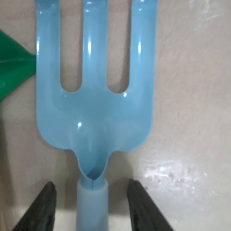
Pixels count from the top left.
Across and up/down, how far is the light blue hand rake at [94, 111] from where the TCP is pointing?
0 cm to the left; 5 cm up
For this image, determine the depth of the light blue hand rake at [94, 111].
9 cm
